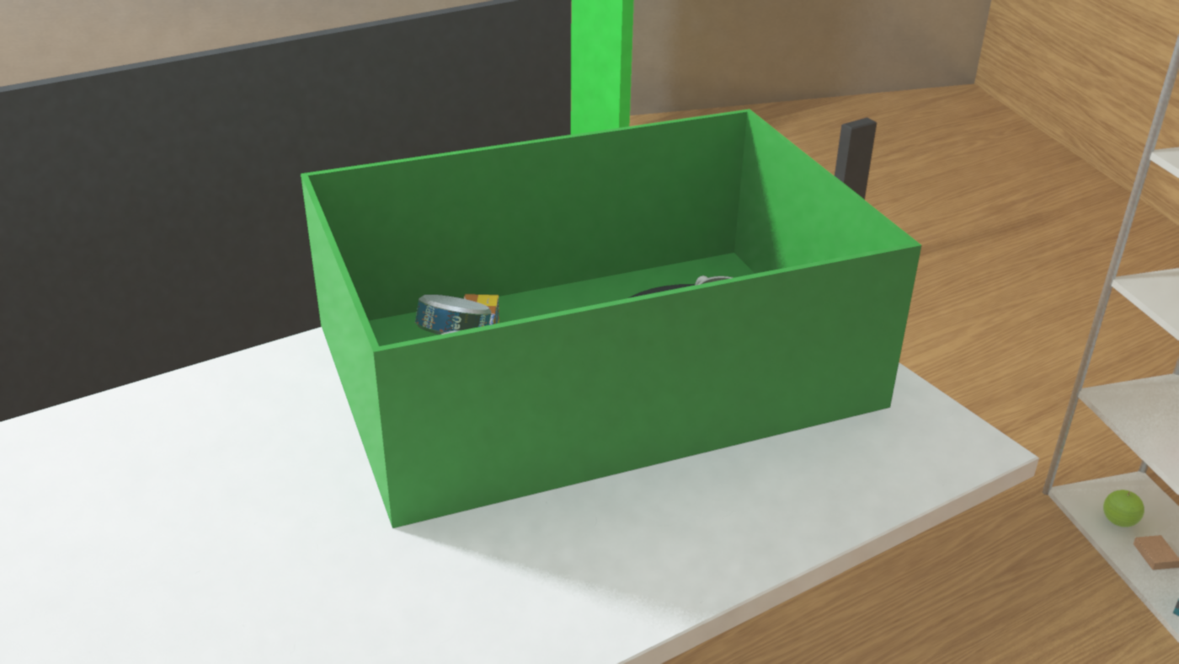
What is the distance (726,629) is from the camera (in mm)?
1124

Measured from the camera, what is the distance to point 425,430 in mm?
1146

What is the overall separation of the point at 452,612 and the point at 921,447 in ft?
1.861

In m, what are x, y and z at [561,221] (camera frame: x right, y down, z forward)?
(-0.037, -0.147, 1.548)

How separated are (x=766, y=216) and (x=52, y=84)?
3.159 ft

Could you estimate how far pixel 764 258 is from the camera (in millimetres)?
1599

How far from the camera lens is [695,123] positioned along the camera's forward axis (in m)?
1.544

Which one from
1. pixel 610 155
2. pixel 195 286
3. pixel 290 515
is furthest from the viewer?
pixel 195 286

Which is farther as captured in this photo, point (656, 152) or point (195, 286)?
point (195, 286)

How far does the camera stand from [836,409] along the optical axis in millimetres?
1349

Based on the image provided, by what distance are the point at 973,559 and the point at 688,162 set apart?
4.410ft

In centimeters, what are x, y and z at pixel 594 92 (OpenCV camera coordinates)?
(1.8, -79.6, 387.0)

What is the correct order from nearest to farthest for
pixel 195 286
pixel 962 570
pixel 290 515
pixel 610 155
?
pixel 290 515, pixel 610 155, pixel 195 286, pixel 962 570

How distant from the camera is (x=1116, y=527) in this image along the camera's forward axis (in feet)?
8.369

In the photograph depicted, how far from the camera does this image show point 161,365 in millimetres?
1820

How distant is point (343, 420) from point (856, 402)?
59.5 centimetres

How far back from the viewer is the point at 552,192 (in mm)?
1519

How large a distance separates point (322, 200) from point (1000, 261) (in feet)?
8.743

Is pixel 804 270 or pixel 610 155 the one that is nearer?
pixel 804 270

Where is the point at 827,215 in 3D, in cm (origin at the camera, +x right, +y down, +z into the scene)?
(29.0, -14.2, 142.1)

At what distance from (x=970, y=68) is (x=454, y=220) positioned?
12.459ft

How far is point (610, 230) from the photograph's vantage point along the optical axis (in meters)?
1.585
